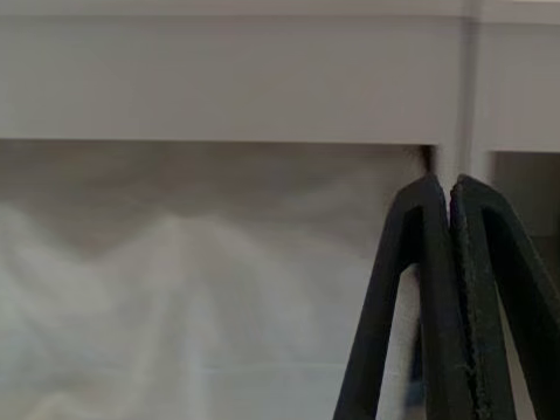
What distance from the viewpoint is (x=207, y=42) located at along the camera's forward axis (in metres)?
0.45

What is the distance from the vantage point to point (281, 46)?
1.452 ft

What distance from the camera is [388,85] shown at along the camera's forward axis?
0.45 m

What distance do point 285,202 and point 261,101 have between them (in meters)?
0.26

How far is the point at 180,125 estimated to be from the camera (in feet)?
1.62

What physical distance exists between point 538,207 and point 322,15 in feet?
1.77

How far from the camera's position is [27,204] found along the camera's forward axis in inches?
29.78

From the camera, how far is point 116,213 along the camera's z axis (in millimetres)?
746

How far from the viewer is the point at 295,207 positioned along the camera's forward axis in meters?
0.73

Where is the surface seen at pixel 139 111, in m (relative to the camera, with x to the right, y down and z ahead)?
(-0.084, -0.060, 0.492)

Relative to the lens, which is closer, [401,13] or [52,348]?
[401,13]

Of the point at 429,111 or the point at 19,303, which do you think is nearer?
the point at 429,111

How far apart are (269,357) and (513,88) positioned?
0.40m

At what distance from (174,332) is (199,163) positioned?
16.5 centimetres

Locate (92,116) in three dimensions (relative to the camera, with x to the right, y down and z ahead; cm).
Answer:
(-11.4, -5.8, 50.1)

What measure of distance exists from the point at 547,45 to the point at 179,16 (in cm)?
20.4

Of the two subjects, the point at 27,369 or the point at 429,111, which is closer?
the point at 429,111

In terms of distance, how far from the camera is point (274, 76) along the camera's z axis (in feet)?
1.50

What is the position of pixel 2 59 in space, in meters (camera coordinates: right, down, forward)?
(-0.160, -0.088, 0.481)

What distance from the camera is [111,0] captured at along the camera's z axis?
1.443 feet

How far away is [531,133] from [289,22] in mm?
159
